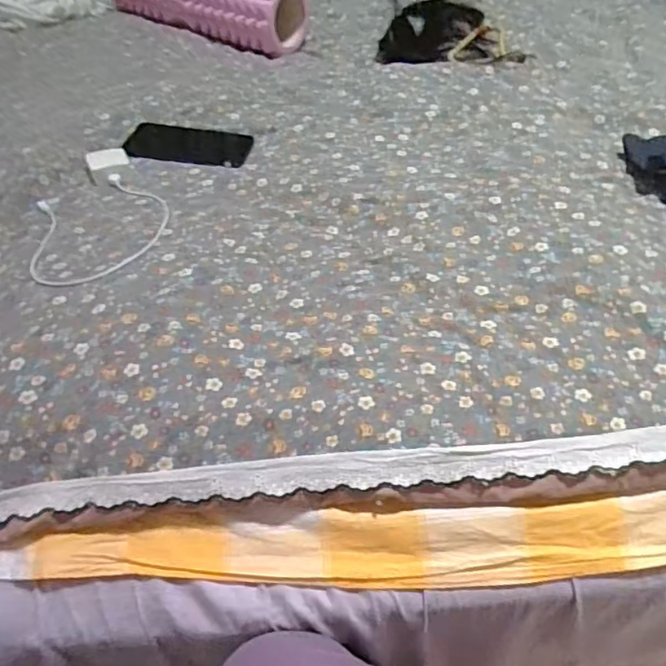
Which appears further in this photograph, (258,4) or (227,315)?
(258,4)

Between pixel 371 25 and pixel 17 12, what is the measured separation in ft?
2.173

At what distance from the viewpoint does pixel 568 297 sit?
0.513 meters

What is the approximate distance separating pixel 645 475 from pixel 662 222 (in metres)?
0.278

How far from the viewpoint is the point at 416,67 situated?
0.869m

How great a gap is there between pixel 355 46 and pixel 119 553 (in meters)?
0.901

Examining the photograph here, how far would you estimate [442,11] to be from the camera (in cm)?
103.5

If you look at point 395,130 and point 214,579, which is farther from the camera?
point 395,130

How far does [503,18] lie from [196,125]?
591mm

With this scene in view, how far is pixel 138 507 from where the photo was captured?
432 millimetres

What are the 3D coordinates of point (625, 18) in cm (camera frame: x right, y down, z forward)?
(52.1, -56.0, 100.7)

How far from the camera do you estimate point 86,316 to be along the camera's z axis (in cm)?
49.7

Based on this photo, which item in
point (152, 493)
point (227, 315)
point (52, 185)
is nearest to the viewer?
point (152, 493)

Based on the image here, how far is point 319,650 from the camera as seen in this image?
1.372 feet

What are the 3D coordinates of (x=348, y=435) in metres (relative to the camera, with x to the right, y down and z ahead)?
(0.012, 0.081, 0.441)

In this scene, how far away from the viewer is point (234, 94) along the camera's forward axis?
2.789 ft

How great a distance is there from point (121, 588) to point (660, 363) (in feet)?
1.545

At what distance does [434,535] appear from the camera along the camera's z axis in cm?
43.6

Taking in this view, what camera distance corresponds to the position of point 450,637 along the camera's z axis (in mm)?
582

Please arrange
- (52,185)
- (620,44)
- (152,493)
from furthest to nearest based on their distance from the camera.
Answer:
(620,44), (52,185), (152,493)

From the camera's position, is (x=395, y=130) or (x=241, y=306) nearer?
(x=241, y=306)

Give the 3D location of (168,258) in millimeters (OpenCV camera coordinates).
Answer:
(-162, -74, 558)

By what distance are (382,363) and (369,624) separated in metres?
0.207
